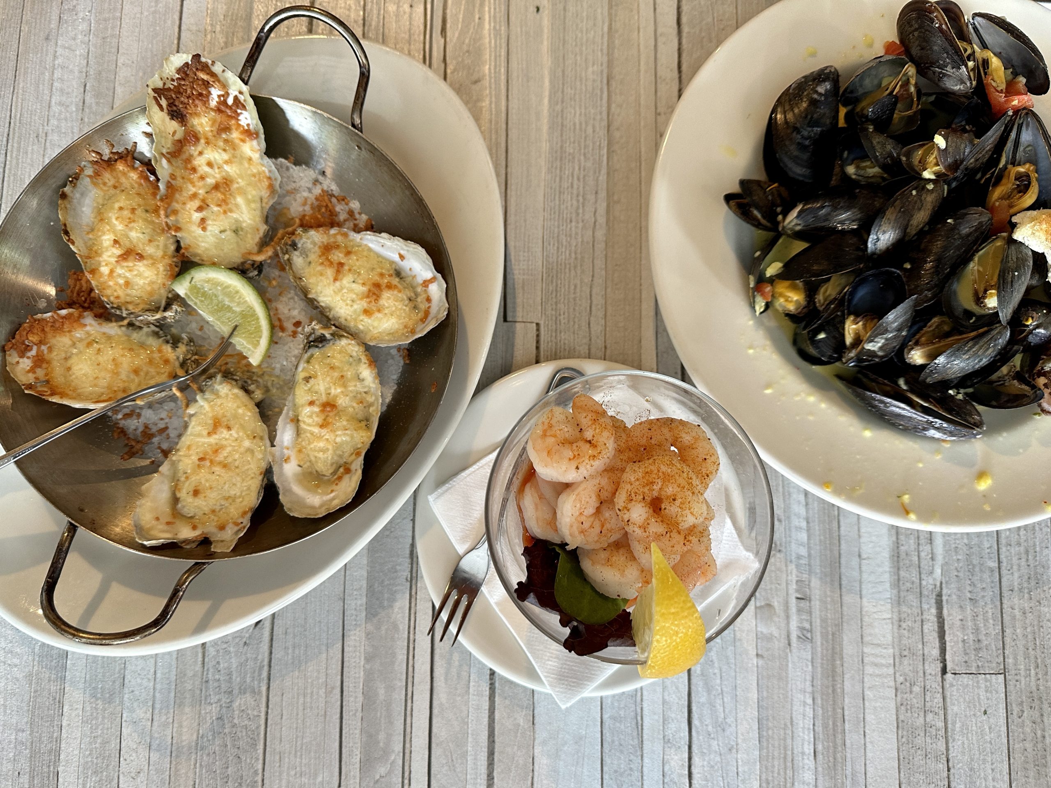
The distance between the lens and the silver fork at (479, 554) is 38 centimetres.
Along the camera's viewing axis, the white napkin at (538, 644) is 38 centimetres out.
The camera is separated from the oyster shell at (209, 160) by 37 centimetres.
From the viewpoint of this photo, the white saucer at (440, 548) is 39 centimetres away.
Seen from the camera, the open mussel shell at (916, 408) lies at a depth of 36 centimetres.
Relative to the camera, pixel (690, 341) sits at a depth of 38 centimetres.
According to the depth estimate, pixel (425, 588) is 41 centimetres from the camera.
